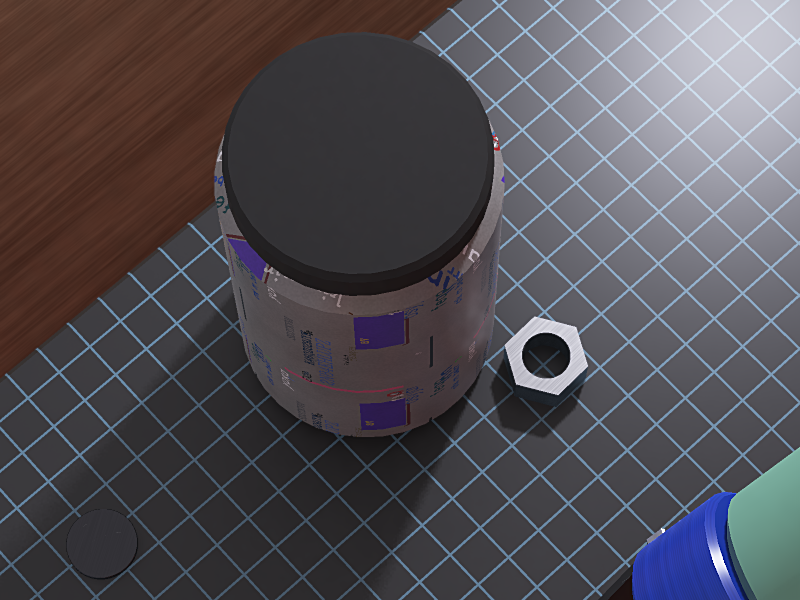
How far off is point [5, 470] from whoever took this picture? Give it in meters. -> about 0.88 m
How far into the scene is the nut at [545, 337], counting from the camera? Give it in meters. -> about 0.89 m
Can you tell me which is farther away, the jar at [362, 231] or the coin at [102, 544]? -> the coin
Point [249, 77] or point [362, 197]: which one is nearer the camera? -> point [362, 197]
Length of the straight line joining the jar at [362, 231] and point [713, 597]? Give it in meters. -> about 0.20 m
dist the nut at [545, 337] to the coin at [102, 544]? Give it in meters. -> about 0.17 m
Of point [659, 12] and point [291, 278], which one is farther from the camera? -> point [659, 12]
